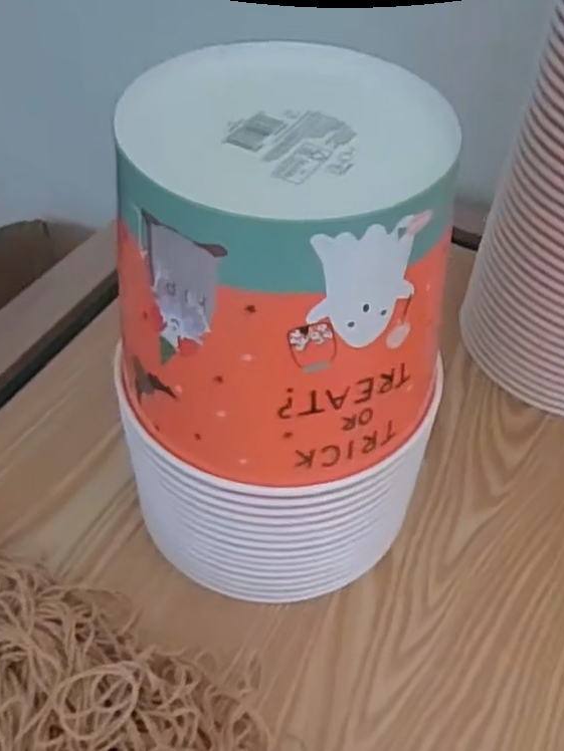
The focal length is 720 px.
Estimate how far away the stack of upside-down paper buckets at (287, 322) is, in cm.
35.2
